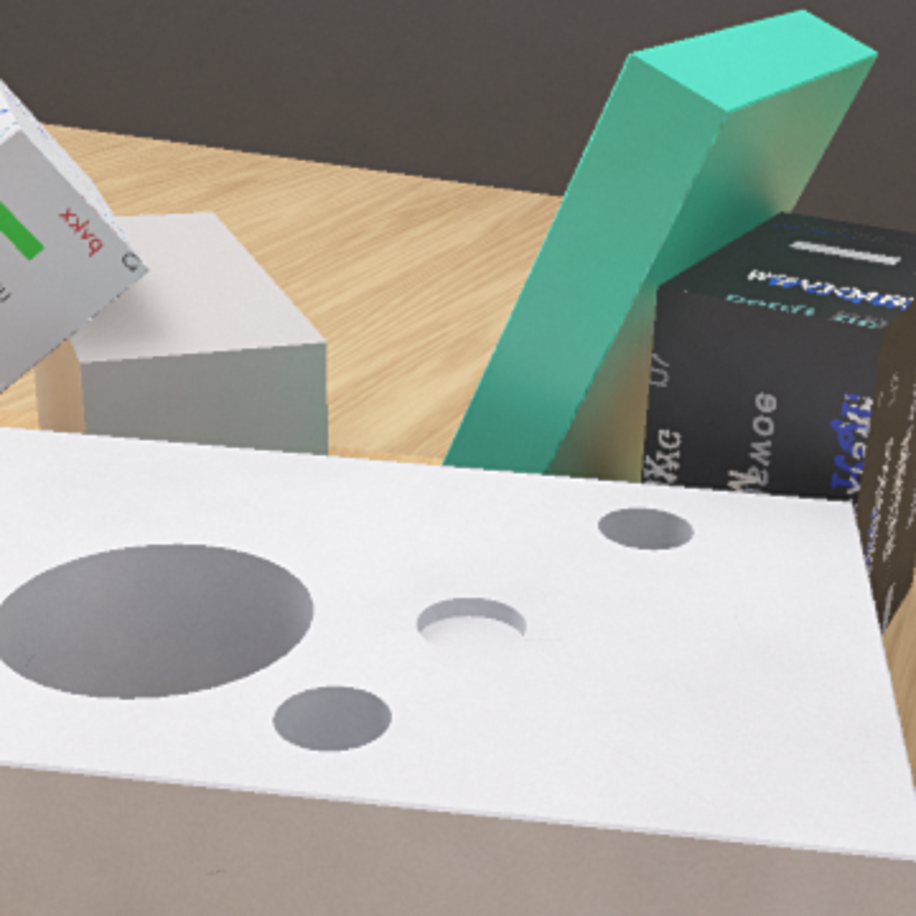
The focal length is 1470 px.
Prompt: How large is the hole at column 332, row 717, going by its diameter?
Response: 17 millimeters

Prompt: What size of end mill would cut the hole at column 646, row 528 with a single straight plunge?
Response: 19 millimeters

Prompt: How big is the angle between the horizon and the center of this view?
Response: 23°

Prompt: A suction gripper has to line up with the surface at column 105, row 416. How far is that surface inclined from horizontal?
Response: 90°

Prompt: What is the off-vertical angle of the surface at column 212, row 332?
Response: 90°

